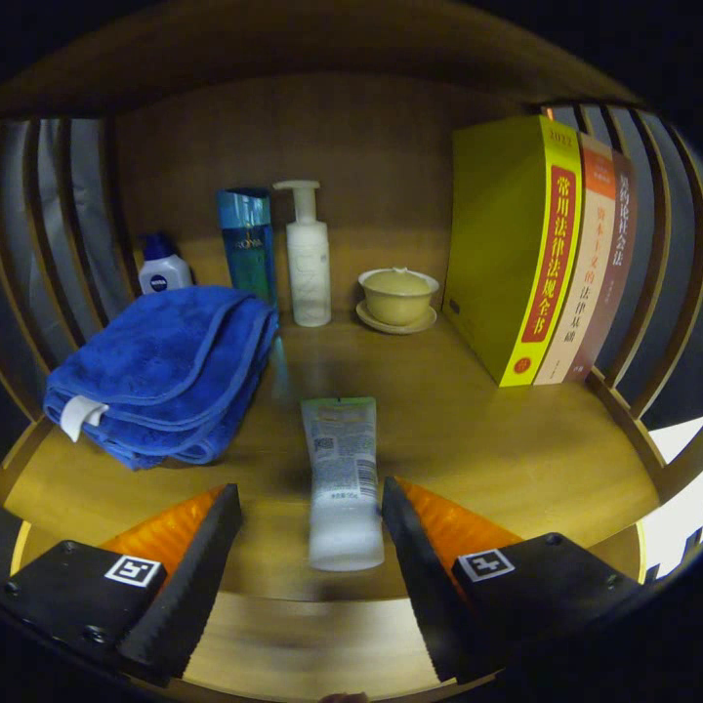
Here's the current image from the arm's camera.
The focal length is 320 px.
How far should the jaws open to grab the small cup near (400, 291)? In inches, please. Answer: Something like 2.6 inches.
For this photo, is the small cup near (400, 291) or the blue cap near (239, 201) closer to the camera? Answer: The blue cap is nearer.
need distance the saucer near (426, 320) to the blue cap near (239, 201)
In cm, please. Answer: My estimate is 24.0 centimeters.
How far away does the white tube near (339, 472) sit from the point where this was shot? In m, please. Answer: 0.160 meters from the camera.
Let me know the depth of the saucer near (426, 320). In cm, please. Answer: Maybe 33.7 centimeters.
